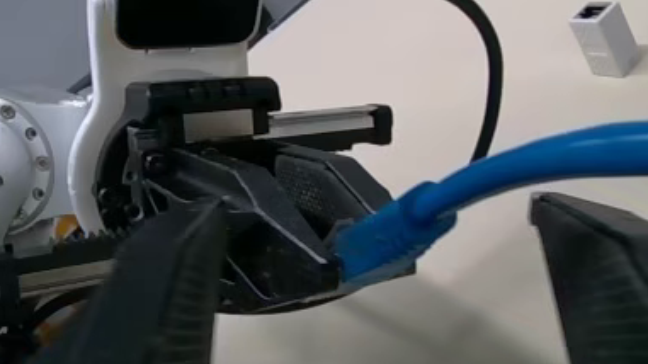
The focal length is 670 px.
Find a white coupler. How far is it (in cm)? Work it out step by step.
Pixel: (604, 36)
Edges: (589, 2), (622, 77)
Size in the image = sqrt((622 - 589)^2 + (77 - 2)^2) = 82 px
Actual size ≈ 3.9 cm
Depth = focal length * actual size / size in the image = 670 * 3.9 / 82 = 31.9 cm
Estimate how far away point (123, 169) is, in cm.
18.0
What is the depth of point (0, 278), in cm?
15.8
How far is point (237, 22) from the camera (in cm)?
18.8
